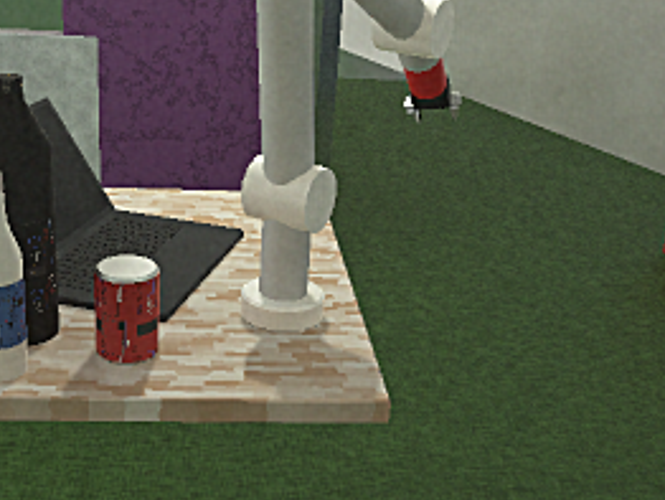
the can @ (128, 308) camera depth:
1.12 m.
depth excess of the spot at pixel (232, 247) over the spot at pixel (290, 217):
0.29 m.
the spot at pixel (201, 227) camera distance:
1.54 m.
